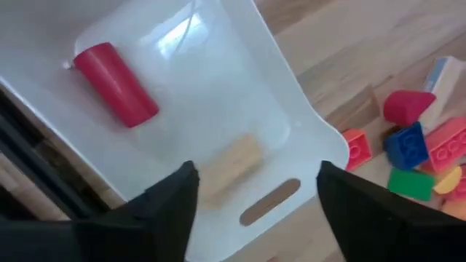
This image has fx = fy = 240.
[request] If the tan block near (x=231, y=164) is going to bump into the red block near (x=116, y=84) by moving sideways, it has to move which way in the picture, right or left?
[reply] left
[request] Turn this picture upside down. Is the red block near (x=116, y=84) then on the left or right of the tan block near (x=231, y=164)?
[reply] right
